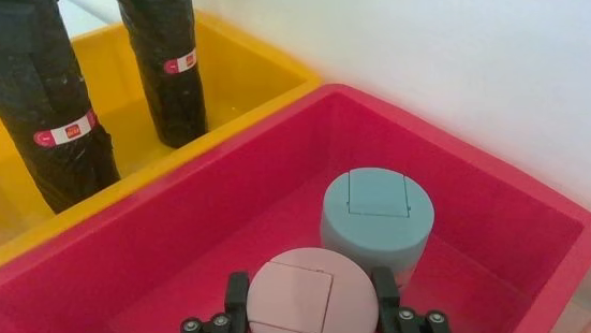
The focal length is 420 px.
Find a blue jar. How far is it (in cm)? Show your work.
Location: (377, 217)
Edge pixels: (324, 198), (426, 240)
Apparent span = √((426 - 324)² + (240 - 198)²) = 110 px
True span ≈ 4.8 cm
Distance = focal length · true span / apparent span = 420 · 4.8 / 110 = 18.3 cm
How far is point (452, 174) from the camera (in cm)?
24.1
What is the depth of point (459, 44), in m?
0.230
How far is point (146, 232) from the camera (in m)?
0.219
